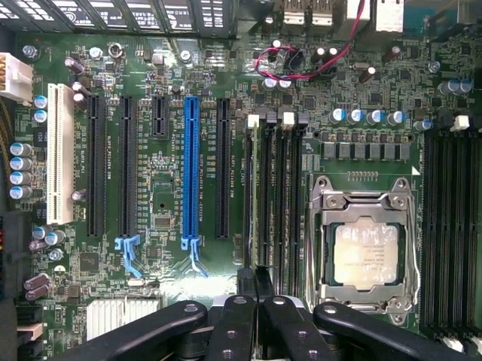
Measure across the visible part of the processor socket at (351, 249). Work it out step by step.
True size: about 7.7 cm
Opposite edges: (305, 247), (415, 252)
Size in pixels = sqrt((415 - 305)^2 + (252 - 247)^2) = 110 px
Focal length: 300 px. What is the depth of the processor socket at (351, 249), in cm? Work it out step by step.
Depth = focal length * true size / size in pixels = 300 * 7.7 / 110 = 21.0 cm
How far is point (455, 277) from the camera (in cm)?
20.4
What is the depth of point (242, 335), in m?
0.085
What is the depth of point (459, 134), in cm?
19.5
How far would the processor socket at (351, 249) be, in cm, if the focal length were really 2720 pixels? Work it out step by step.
Depth = focal length * true size / size in pixels = 2720 * 7.7 / 110 = 190.4 cm
